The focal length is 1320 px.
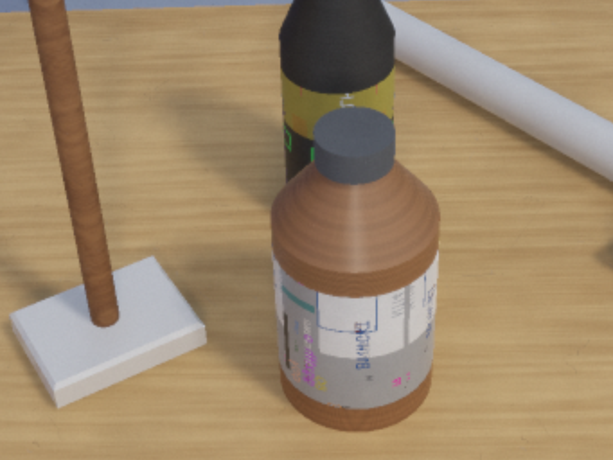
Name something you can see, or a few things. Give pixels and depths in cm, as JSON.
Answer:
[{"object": "bottle", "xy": [355, 277], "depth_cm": 48.6}]

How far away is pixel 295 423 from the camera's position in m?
0.551

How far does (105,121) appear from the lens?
709mm

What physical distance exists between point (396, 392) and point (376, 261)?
0.246 ft

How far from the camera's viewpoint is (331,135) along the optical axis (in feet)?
1.575

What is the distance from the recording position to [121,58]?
75.3 centimetres

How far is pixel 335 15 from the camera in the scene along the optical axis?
55.4cm

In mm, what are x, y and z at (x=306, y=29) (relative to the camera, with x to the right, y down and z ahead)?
(0, -86, 561)

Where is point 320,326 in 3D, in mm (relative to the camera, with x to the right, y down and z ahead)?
(5, 37, 508)

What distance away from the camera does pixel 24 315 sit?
0.581 m

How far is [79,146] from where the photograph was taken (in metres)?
0.507

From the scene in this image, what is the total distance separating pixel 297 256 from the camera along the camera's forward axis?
19.35 inches
